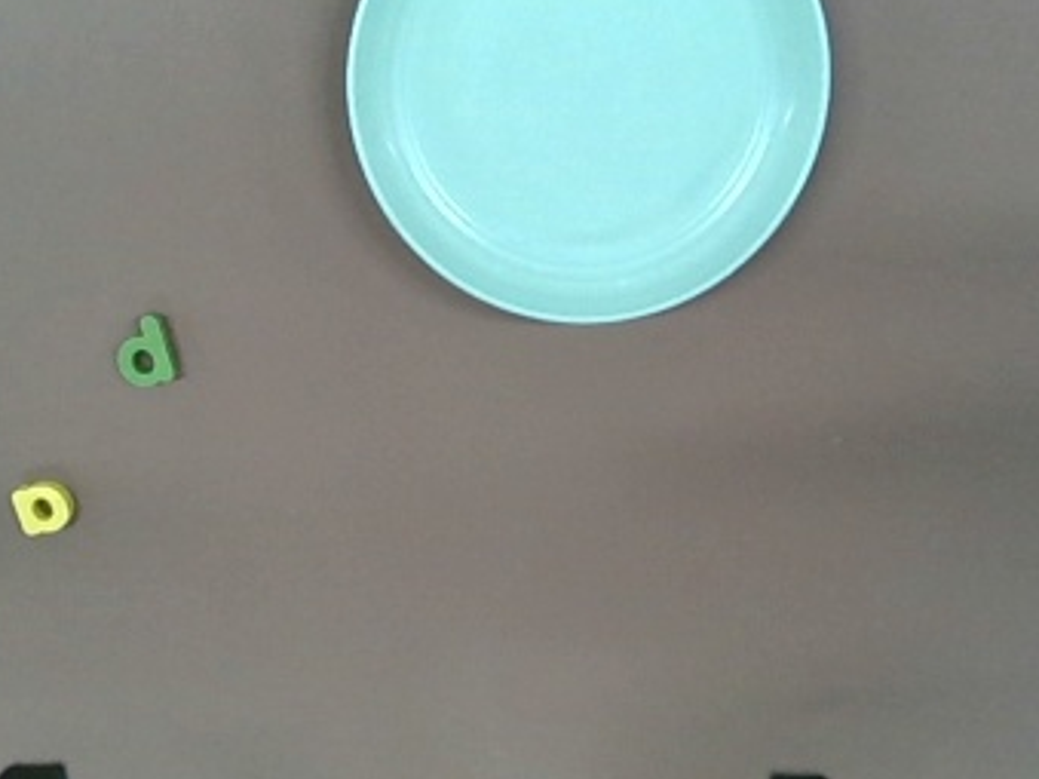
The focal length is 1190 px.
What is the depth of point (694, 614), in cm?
59.4
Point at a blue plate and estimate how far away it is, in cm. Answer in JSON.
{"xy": [593, 62], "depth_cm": 50.6}
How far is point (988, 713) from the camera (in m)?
0.611
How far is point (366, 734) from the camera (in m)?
0.617
